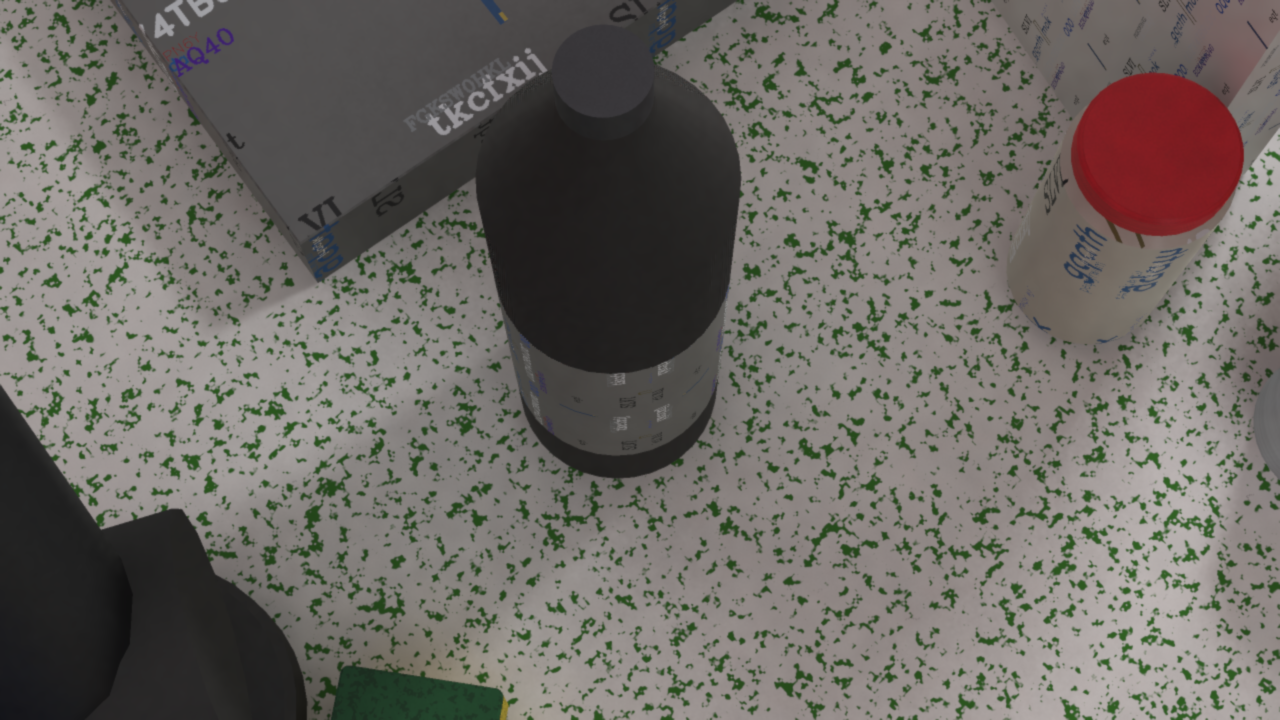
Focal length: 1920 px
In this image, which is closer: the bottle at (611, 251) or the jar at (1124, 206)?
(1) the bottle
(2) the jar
1
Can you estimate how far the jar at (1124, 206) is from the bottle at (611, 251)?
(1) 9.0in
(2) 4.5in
1
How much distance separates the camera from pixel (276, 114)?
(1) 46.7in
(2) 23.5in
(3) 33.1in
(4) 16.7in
3
